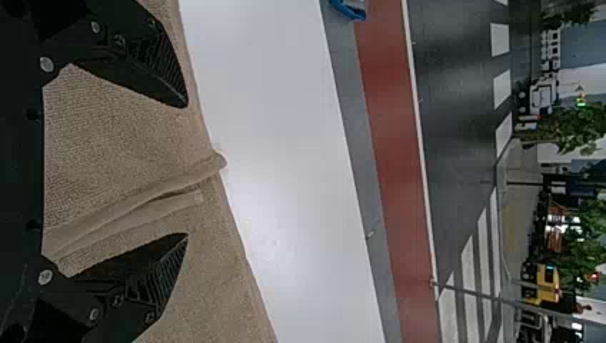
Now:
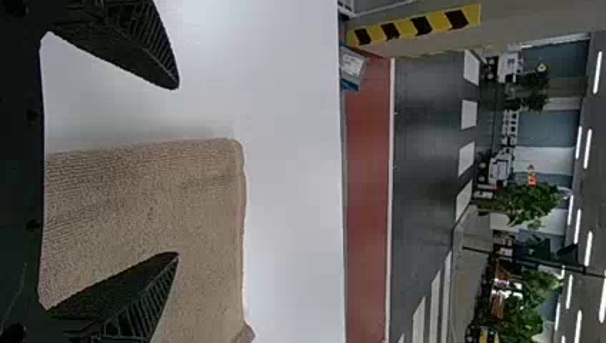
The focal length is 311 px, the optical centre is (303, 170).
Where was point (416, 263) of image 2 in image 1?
[458, 203]
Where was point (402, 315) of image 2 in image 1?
[449, 256]
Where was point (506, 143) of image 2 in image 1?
[548, 68]
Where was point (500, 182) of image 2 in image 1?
[544, 109]
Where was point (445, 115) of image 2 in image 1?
[471, 43]
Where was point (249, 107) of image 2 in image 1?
out of view
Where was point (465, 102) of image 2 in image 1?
[493, 25]
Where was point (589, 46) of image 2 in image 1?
out of view
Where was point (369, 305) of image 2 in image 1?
[412, 246]
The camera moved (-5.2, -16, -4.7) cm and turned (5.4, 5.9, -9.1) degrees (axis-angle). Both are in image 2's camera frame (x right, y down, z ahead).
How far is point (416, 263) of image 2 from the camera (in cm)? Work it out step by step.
Same point in image 1: (458, 203)
Lens distortion: small
Corrected for the turn = (458, 203) rotated by (-5.4, -5.9, 9.1) degrees = (413, 252)
Disparity in y = 252 − 263 = -11 px
Pixels from centre = 252 − 170 = 82 px
Depth = (focal length × move down − pixels from centre × move ahead) ÷ disparity = (311 × (-16) − 82 × (-4.7)) ÷ (-11) = (-4976 − (-385.4)) ÷ (-11) = -4590.6 ÷ (-11) = 417.3 cm
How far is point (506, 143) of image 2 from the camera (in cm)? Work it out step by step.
Same point in image 1: (548, 68)
Lens distortion: small
Corrected for the turn = (548, 68) rotated by (-5.4, -5.9, 9.1) degrees = (505, 139)
Disparity in y = 139 − 143 = -4 px, too small to triangulate
Depth ≈ 1244.5 cm
